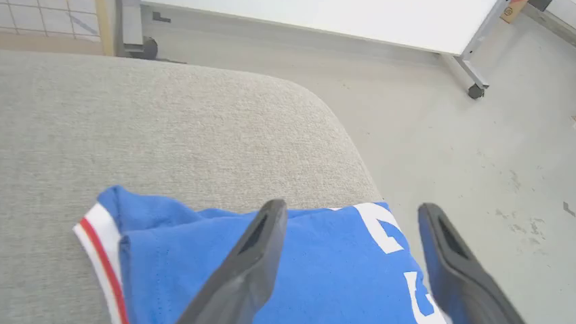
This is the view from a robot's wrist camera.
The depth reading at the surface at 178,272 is 182 mm.
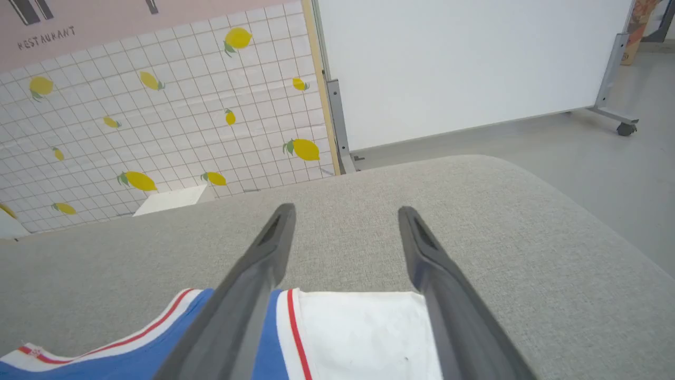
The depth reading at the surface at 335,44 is 901 mm.
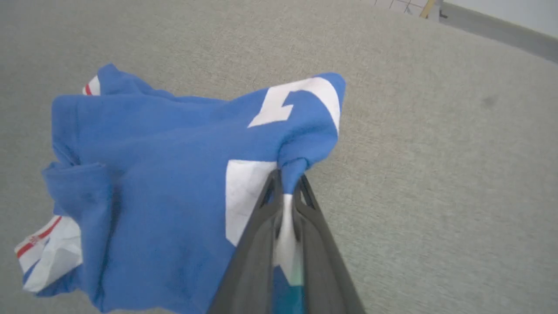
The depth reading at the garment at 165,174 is 146 mm.
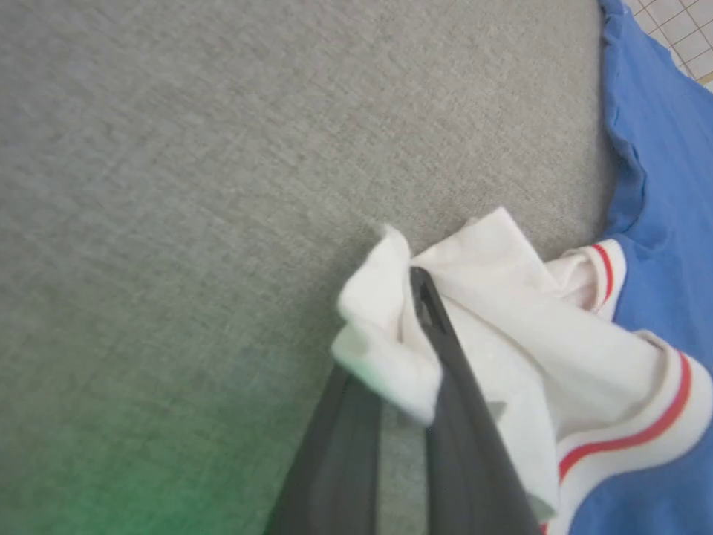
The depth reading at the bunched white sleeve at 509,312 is 96 mm.
